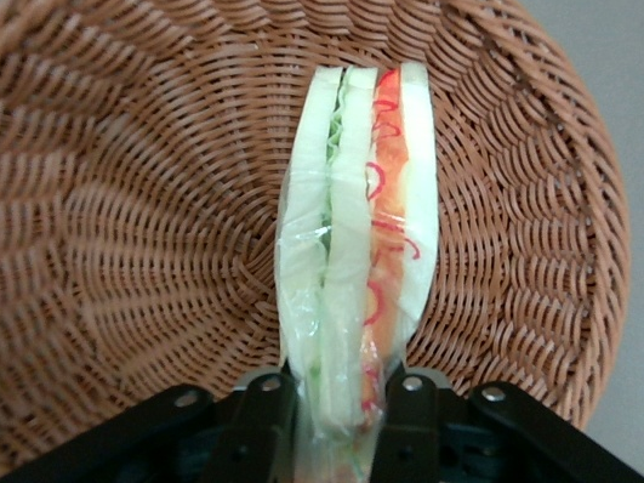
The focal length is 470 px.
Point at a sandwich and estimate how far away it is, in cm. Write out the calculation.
Location: (358, 265)
Endpoints: (274, 272), (433, 272)
Size in pixels = 433 - 274 = 159 px
Physical size ≈ 4.9 cm
Distance = focal length × physical size / size in pixels = 470 × 4.9 / 159 = 14.5 cm
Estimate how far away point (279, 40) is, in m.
0.219
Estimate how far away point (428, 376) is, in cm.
12.3
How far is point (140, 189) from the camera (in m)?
0.225
